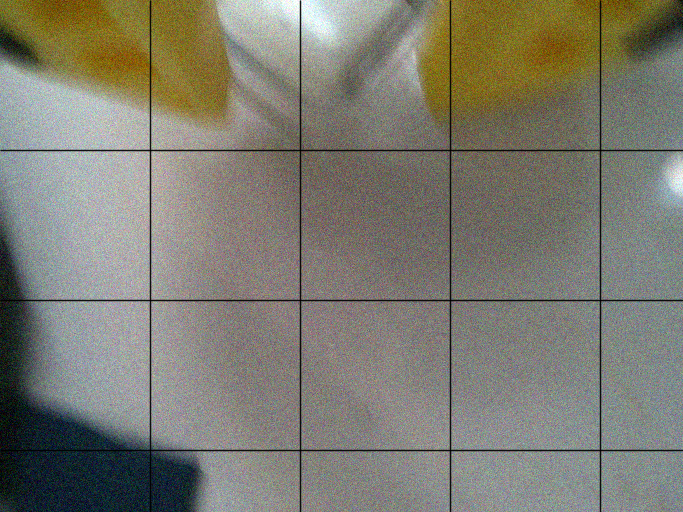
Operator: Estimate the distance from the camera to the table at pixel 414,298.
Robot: 8.1 centimetres.
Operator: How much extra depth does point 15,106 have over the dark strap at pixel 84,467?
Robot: 3.6 centimetres.
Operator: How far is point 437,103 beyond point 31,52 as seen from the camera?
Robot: 2.7 centimetres.
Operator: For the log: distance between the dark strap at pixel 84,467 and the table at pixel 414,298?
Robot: 8.3 centimetres.
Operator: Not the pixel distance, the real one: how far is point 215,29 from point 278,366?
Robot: 6.9 centimetres.
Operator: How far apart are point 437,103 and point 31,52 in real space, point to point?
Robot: 7.1 centimetres.
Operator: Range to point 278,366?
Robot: 8.6 centimetres.
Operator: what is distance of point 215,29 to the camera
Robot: 8.4 centimetres.
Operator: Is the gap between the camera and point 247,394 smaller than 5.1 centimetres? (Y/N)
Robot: N.
